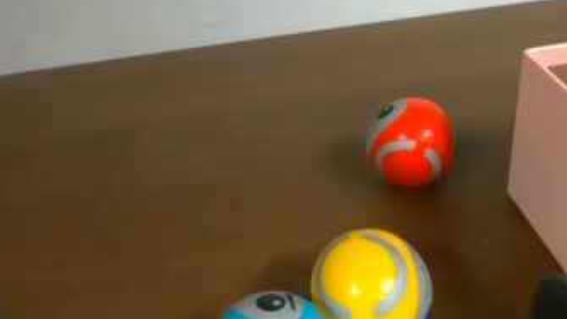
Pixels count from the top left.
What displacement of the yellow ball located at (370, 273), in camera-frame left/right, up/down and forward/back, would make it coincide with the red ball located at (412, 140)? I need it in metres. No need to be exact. right 0.04, up 0.05, forward 0.10
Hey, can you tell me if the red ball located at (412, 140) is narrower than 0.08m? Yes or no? yes
